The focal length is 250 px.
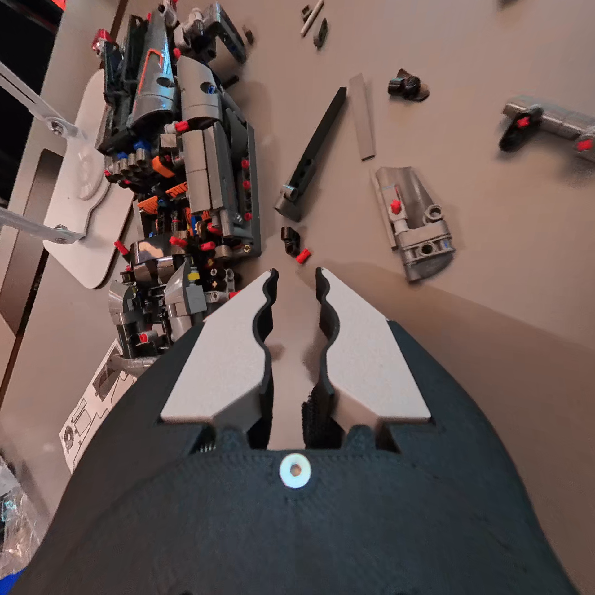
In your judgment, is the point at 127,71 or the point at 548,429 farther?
the point at 127,71

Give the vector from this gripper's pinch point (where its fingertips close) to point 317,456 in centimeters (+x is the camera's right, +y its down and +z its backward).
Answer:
(0.4, 4.8, 10.0)

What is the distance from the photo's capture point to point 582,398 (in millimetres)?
104

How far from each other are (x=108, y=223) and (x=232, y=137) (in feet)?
0.594

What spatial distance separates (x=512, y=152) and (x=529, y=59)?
0.148ft

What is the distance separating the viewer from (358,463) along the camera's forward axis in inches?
1.97

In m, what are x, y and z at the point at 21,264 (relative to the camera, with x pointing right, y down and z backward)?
(-0.396, -0.048, -0.359)

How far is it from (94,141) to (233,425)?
36.1 cm

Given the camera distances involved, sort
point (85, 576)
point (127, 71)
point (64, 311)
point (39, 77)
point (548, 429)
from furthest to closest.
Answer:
1. point (39, 77)
2. point (64, 311)
3. point (127, 71)
4. point (548, 429)
5. point (85, 576)

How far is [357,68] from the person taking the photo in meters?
0.158

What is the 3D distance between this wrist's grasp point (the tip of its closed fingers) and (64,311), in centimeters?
31.2

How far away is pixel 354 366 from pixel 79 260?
341 millimetres

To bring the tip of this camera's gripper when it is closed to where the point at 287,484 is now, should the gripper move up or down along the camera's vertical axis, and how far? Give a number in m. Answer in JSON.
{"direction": "down", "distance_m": 0.052}

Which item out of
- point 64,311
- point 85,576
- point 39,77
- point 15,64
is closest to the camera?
point 85,576

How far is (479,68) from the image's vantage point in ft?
0.424

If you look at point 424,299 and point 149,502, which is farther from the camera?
point 424,299

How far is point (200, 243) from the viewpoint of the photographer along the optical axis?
163mm

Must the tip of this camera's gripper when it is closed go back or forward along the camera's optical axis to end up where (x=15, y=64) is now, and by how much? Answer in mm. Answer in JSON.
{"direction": "forward", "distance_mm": 492}

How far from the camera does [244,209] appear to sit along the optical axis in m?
0.186

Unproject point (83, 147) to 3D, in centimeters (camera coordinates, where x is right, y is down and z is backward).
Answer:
(-24.6, -17.3, -28.7)

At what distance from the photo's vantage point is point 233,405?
65 millimetres

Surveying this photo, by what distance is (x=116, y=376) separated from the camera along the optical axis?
0.243 meters

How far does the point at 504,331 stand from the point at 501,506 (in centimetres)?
9.4

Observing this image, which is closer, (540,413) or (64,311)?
(540,413)

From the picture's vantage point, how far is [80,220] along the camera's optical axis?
0.282m

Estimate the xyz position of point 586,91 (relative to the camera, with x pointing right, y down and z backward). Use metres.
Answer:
(0.128, -0.091, -0.111)

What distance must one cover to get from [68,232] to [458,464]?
0.360 m
